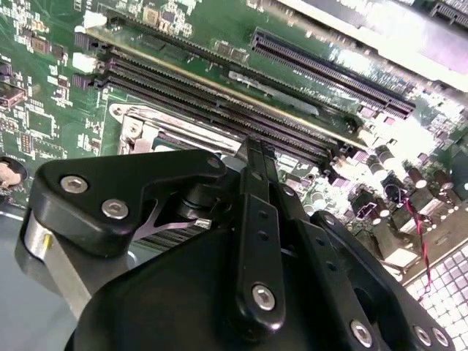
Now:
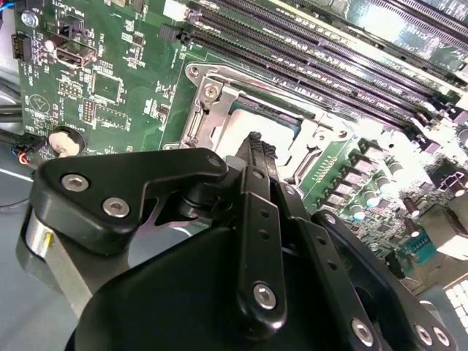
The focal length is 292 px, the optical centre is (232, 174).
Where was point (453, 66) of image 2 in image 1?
[353, 107]
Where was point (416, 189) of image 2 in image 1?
[341, 216]
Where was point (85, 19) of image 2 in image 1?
[12, 64]
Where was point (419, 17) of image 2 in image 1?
[307, 68]
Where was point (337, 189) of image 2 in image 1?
hidden
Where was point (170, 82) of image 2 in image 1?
[97, 119]
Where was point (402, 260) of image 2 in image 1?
hidden
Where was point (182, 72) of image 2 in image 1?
[107, 111]
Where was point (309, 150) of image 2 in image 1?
hidden
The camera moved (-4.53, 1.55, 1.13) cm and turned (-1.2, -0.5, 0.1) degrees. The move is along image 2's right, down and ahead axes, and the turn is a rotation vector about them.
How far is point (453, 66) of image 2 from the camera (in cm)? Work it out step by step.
Match in image 1: (353, 107)
Lens distortion: small
With the camera's turn undone = (353, 107) rotated by (1.2, 0.5, -0.1) degrees = (356, 100)
Parallax in x = 356 − 453 = -97 px
Pixels from centre = 356 − 232 = 124 px
Depth = (focal length × move right − pixels from centre × move ahead) ÷ parallax = (292 × (-4.53) − 124 × 1.13) ÷ (-97) = (-1322.76 − 140.12) ÷ (-97) = -1462.88 ÷ (-97) = 15.1 cm
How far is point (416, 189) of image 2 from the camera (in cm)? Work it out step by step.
Match in image 1: (341, 216)
Lens distortion: small
With the camera's turn undone = (341, 216) rotated by (1.2, 0.5, -0.1) degrees = (344, 210)
Parallax in x = 344 − 416 = -72 px
Pixels from centre = 344 − 232 = 112 px
Depth = (focal length × move right − pixels from centre × move ahead) ÷ parallax = (292 × (-4.53) − 112 × 1.13) ÷ (-72) = (-1322.76 − 126.56) ÷ (-72) = -1449.32 ÷ (-72) = 20.1 cm
